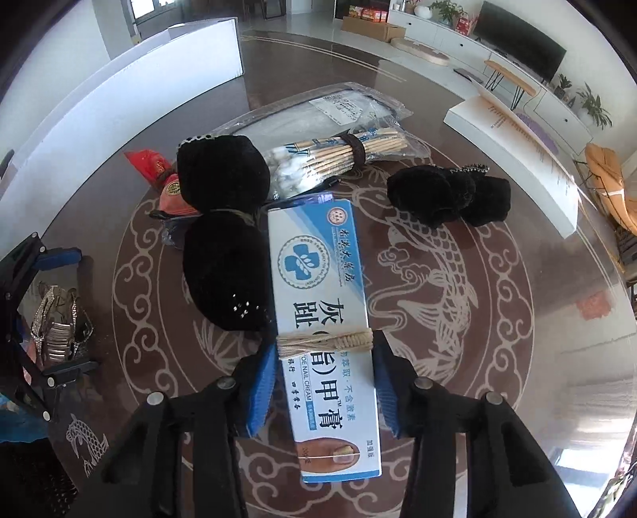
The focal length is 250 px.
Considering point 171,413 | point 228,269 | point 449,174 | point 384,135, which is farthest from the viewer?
point 384,135

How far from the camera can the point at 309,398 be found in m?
0.10

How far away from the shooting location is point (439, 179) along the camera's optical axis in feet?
0.43

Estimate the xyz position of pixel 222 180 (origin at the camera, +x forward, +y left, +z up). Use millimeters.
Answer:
(114, 52, 49)

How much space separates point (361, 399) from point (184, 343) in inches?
4.26

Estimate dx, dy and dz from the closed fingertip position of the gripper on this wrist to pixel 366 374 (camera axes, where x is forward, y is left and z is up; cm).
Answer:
(-2.6, -1.9, -0.9)

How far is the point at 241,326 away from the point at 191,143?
10.2 cm

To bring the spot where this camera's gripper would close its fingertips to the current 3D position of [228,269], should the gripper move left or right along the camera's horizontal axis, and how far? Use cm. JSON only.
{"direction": "left", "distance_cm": 4.5}

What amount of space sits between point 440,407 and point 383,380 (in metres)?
0.03

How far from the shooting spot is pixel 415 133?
0.20 m

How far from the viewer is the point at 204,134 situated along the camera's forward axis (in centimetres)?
19.6

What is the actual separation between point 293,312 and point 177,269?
0.316 ft

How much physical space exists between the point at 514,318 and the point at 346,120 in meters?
0.22

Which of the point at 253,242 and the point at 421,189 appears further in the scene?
the point at 421,189

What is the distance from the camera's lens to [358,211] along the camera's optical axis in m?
0.17

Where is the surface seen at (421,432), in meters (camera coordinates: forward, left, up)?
(0.057, -0.029, -0.047)

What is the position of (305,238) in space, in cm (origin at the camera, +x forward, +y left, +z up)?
(11.2, 0.8, 1.6)

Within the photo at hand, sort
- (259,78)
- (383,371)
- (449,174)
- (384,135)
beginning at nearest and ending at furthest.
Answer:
(383,371)
(449,174)
(384,135)
(259,78)

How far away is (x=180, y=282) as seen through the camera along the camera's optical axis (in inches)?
5.64

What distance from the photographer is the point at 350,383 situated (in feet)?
0.34

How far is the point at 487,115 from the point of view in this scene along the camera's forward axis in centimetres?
20.1

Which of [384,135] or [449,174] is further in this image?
[384,135]

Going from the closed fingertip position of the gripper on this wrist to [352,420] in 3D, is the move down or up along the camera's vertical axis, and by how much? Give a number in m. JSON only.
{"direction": "down", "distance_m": 0.032}

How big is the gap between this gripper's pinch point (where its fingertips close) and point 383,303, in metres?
0.04

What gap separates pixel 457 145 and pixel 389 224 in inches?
5.70

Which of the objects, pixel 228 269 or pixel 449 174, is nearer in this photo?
pixel 228 269

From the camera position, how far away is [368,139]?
0.16 m
